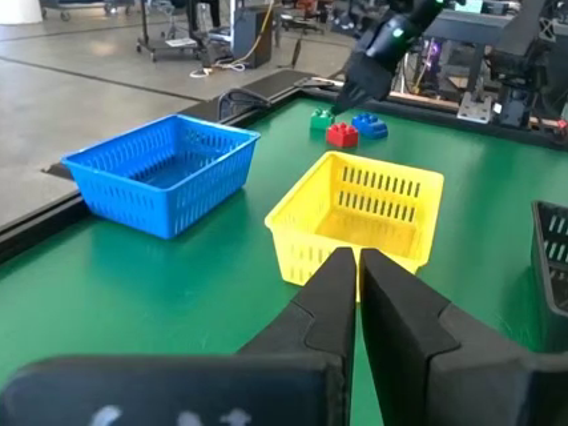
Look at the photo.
Prompt: Is the blue basket @ column 157, row 175's width under 27 centimetres? Return a boolean.
Response: true

